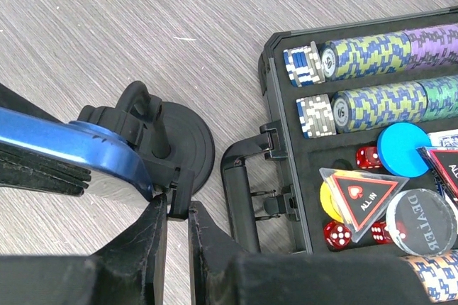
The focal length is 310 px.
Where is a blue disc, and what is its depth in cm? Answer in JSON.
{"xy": [402, 137], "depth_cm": 27.2}
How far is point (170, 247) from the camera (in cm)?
32.2
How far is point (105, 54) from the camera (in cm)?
35.8
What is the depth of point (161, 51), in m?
0.36
